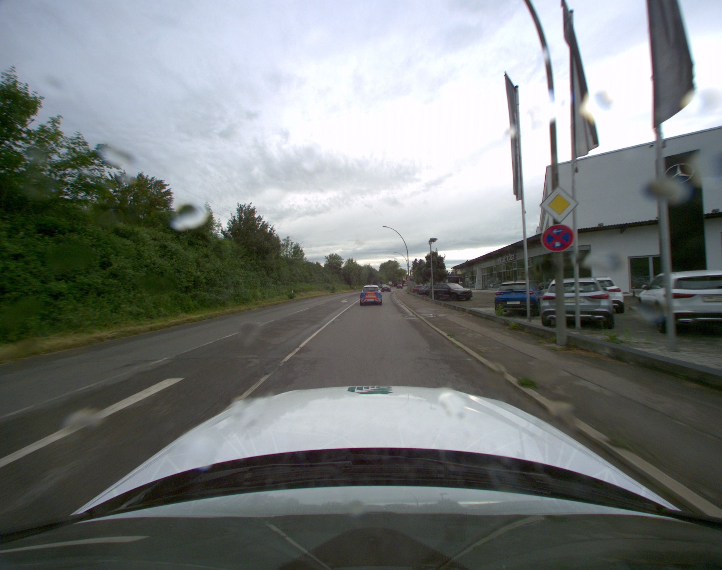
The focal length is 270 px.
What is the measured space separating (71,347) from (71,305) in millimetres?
3175

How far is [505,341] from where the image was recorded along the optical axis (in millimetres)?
6489

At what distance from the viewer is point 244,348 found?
6.64 meters

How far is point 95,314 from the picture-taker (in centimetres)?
1034

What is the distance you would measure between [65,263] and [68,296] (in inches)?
63.8

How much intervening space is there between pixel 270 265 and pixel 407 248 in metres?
19.0

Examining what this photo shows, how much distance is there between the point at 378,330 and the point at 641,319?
9055 millimetres

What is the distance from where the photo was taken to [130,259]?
13.5 meters

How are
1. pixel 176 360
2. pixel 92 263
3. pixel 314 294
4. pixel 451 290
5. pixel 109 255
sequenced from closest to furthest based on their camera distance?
pixel 176 360
pixel 92 263
pixel 109 255
pixel 451 290
pixel 314 294

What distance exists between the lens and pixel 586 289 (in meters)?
8.20

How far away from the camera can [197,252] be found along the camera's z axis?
19205 millimetres

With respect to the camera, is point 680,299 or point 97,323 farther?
point 97,323

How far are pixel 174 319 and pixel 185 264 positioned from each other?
5529 mm

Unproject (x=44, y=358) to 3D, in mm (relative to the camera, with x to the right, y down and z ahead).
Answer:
(-7780, 1795, 6530)

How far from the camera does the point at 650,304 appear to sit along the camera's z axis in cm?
819

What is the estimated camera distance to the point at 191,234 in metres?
19.8

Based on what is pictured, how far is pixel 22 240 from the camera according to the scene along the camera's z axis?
990 centimetres

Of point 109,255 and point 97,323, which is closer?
point 97,323

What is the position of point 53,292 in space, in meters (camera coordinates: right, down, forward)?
(-11.27, 0.32, 9.74)

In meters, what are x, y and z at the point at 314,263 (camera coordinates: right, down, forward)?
(-9.68, -3.79, 51.13)

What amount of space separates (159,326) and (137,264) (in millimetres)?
5225

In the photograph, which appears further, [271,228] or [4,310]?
[271,228]

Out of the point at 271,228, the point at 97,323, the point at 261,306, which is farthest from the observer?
the point at 271,228
